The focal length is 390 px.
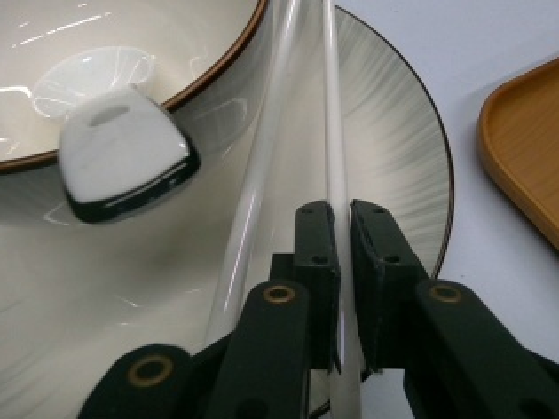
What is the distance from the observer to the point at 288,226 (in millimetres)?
137

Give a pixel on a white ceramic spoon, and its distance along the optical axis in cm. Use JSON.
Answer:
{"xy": [121, 153], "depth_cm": 5.2}

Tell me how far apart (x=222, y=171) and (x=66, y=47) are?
0.224ft

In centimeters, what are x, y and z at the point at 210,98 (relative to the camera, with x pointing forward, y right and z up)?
(8.2, -1.4, 2.3)

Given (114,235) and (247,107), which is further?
(114,235)

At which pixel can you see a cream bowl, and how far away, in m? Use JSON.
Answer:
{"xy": [29, 52], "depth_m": 0.132}

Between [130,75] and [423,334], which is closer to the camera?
[423,334]

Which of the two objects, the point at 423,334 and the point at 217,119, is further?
the point at 217,119

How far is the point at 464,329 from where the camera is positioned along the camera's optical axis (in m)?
0.059

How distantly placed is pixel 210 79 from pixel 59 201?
41 millimetres

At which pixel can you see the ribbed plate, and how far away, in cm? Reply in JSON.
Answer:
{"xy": [384, 132], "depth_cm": 14.2}

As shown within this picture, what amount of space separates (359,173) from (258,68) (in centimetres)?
6.1

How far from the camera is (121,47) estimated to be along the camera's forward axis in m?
0.142

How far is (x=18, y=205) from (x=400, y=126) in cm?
11.5

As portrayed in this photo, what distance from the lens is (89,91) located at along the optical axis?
0.137 metres

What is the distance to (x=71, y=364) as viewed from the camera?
0.115 meters

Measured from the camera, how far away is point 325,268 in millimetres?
75

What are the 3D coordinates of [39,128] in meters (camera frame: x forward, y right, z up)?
(0.129, -0.078, 0.026)

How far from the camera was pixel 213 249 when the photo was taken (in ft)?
0.439

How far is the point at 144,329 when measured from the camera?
0.400 feet
